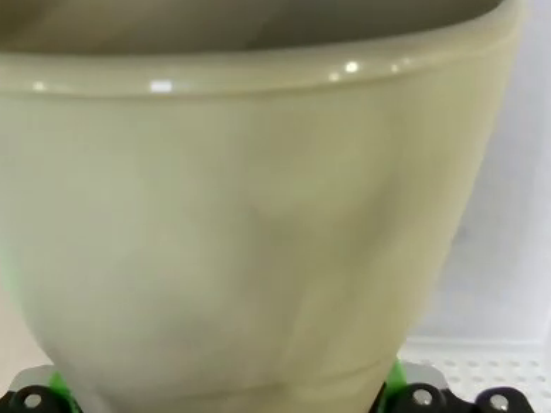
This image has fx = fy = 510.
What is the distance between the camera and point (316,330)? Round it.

7cm

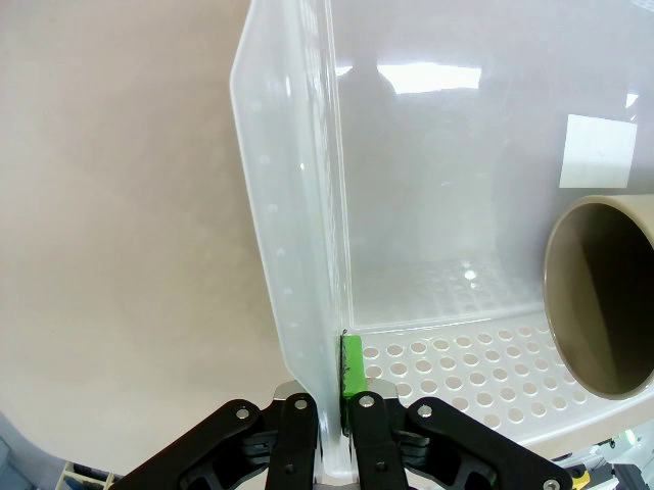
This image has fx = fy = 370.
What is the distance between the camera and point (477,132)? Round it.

14cm

